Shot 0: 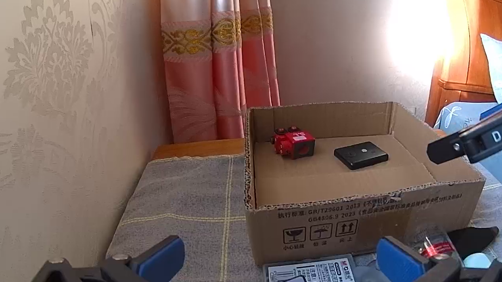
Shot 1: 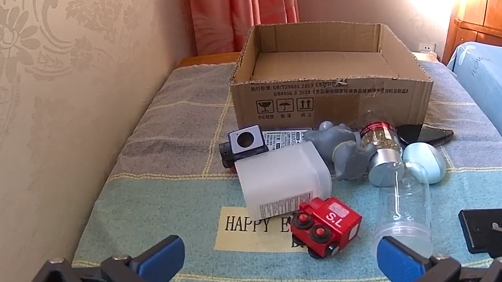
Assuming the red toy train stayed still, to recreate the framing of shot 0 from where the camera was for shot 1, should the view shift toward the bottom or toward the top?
toward the bottom
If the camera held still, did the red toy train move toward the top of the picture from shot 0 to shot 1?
no
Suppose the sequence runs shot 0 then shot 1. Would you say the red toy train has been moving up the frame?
no
